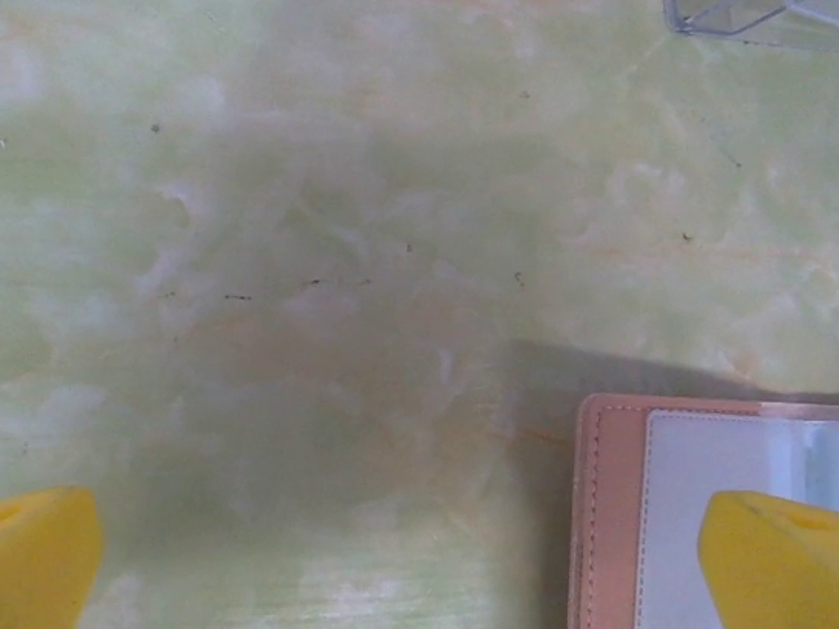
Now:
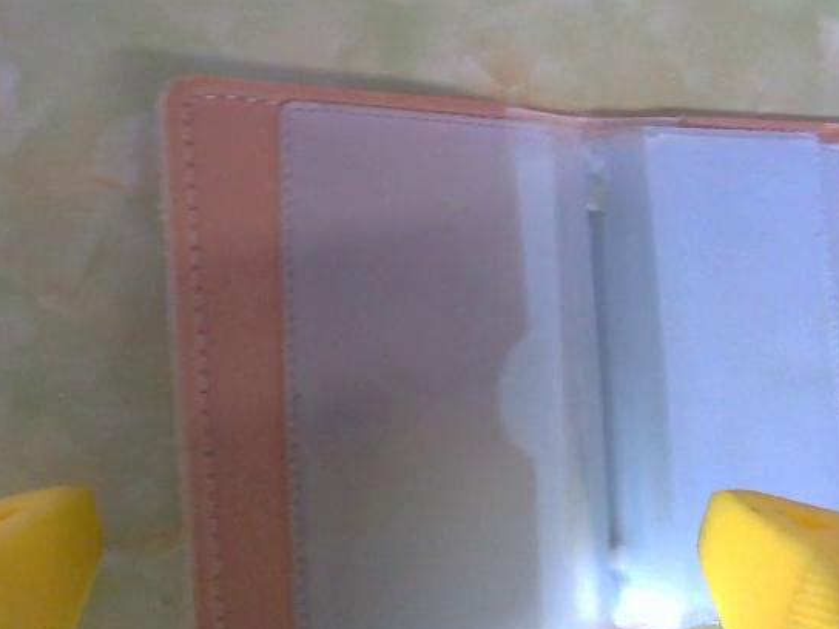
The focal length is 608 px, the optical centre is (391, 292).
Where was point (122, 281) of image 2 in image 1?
[500, 505]
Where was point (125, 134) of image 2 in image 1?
[511, 402]
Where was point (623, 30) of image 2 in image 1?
[820, 333]
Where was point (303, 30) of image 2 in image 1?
[620, 331]
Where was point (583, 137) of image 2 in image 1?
[796, 417]
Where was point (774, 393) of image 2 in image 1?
out of view
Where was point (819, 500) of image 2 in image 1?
out of view
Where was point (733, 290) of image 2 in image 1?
out of view
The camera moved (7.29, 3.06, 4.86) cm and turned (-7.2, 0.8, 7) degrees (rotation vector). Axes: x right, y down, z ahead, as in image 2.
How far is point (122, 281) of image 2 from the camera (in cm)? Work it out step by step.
Same point in image 1: (500, 505)
Lens distortion: small
Without the rotation = (500, 505) rotated by (7.2, -0.8, -7) degrees = (507, 409)
Parallax in x = 507 - 122 = 385 px
Pixels from centre = 507 - 391 = 116 px
Depth = (focal length * move right - pixels from centre * move ahead) / parallax = (608 * 7.29 - 116 * 4.86) / 385 = (4432.32 - 563.76) / 385 = 3868.56 / 385 = 10.0 cm
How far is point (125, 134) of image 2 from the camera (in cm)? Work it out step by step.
Same point in image 1: (511, 402)
Lens distortion: small
Without the rotation = (511, 402) rotated by (7.2, -0.8, -7) degrees = (508, 310)
Parallax in x = 508 - 125 = 383 px
Pixels from centre = 508 - 391 = 117 px
Depth = (focal length * move right - pixels from centre * move ahead) / parallax = (608 * 7.29 - 117 * 4.86) / 383 = (4432.32 - 568.62) / 383 = 3863.7 / 383 = 10.1 cm
